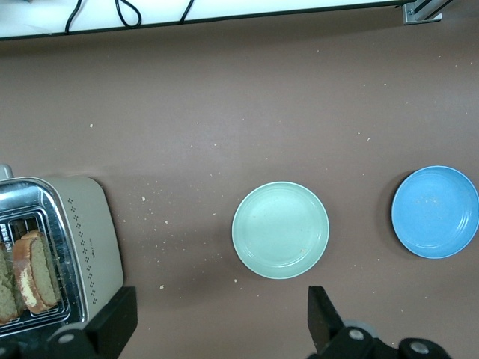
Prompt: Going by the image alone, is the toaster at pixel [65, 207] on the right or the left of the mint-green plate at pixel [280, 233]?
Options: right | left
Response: left

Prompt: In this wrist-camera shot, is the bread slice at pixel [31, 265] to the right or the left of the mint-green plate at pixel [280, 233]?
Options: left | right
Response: left

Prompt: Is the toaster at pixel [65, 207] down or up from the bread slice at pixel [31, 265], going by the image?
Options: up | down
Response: up

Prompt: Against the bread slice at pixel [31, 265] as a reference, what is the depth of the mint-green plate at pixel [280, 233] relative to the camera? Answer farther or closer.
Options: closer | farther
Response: farther

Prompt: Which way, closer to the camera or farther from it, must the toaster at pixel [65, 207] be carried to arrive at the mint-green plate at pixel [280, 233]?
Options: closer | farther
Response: farther

